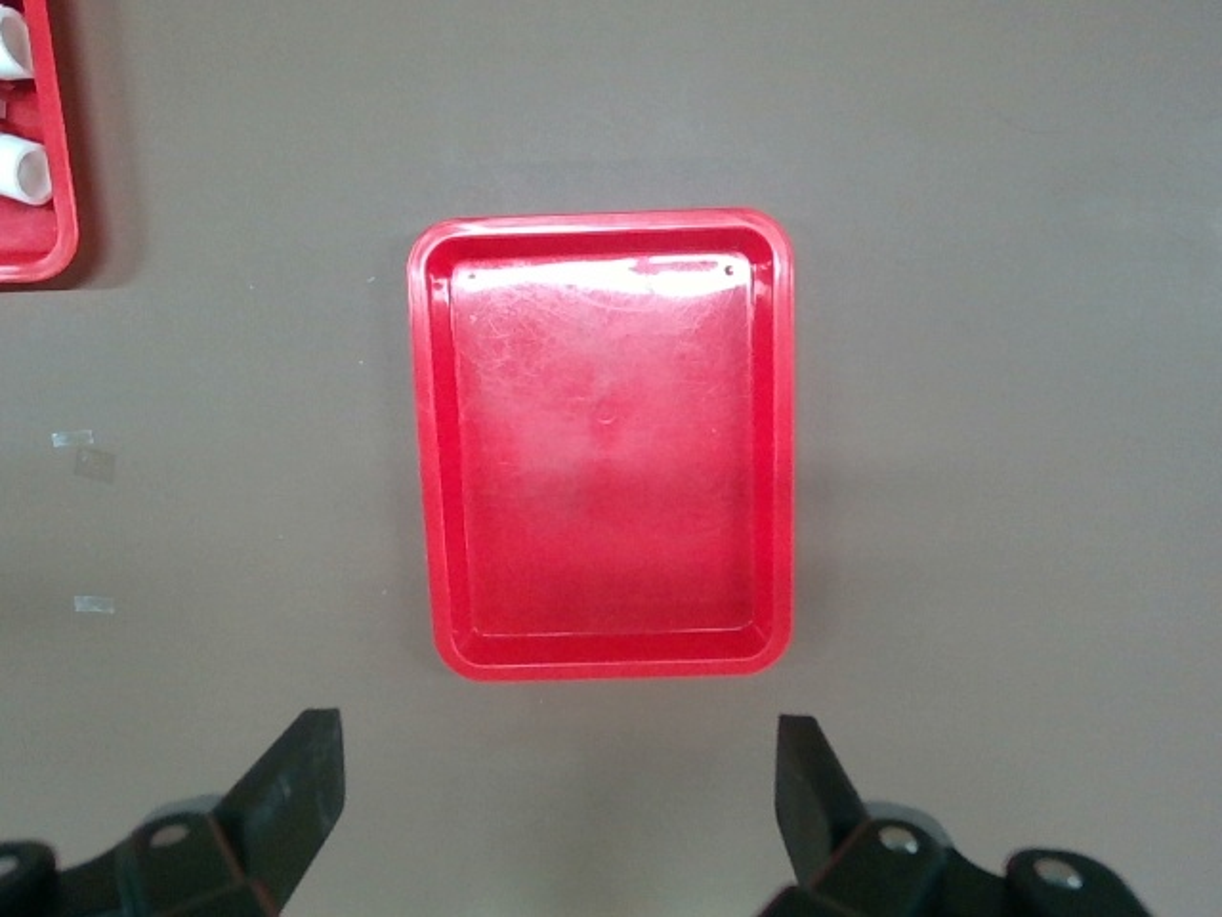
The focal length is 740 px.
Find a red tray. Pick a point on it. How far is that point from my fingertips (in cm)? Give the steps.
Where the fingertips would meet: pixel (567, 730), depth ≈ 16.4 cm
Red tray: pixel (604, 354), depth ≈ 53.9 cm
Forward = object depth - fingertip depth = 53.9 - 16.4 = 37.5 cm
Right of the fingertips ≈ 0.2 cm
Down from the fingertips ≈ -13.8 cm
Distance = √(forward² + right² + down²) = √(37.5² + 0.2² + (-13.8)²) = 40.0 cm
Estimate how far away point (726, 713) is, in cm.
58.1
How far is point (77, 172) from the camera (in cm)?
51.2
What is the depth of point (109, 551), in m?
0.567
